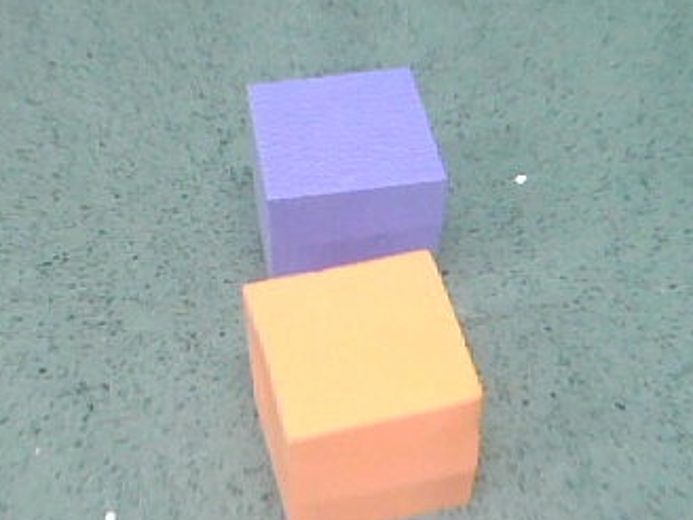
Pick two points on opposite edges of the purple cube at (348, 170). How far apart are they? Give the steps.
True span: about 6.1 cm
Edge pixels: (256, 181), (439, 160)
Span in pixels = sqrt((439 - 256)^2 + (181 - 160)^2) = 184 px
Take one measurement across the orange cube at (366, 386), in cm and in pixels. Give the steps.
True span: about 8.1 cm
Edge pixels: (337, 269), (399, 519)
Span in pixels = sqrt((399 - 337)^2 + (519 - 269)^2) = 258 px
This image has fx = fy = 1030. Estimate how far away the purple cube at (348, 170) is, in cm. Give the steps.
Depth = focal length * true span / span in pixels = 1030 * 6.1 / 184 = 34.1 cm
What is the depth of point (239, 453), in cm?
34.9
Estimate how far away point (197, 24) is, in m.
0.492
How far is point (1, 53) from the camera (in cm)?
48.0
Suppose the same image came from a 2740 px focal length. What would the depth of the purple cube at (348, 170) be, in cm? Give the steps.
Depth = focal length * true span / span in pixels = 2740 * 6.1 / 184 = 90.8 cm
